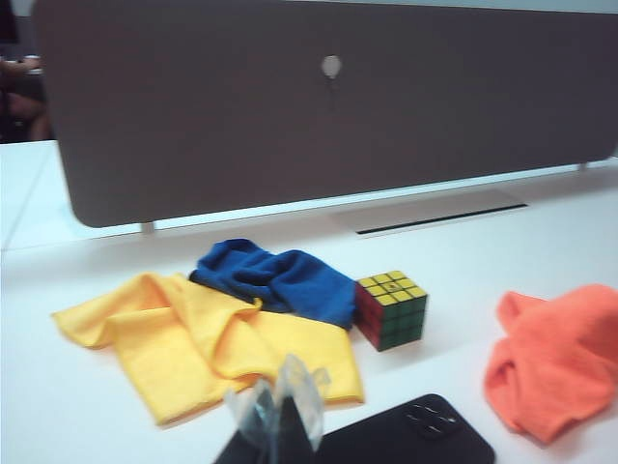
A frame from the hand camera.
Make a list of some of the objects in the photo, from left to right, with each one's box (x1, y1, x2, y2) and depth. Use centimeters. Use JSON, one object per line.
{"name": "dark gray desk divider", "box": [34, 0, 618, 226], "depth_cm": 64.0}
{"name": "yellow cloth", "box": [53, 273, 364, 424], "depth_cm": 46.0}
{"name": "blue cloth", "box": [189, 239, 355, 329], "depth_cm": 54.2}
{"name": "black smartphone", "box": [315, 394, 495, 464], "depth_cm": 36.1}
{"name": "rubik's cube", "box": [354, 271, 428, 351], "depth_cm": 44.5}
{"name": "red cloth", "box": [485, 285, 618, 443], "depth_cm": 41.1}

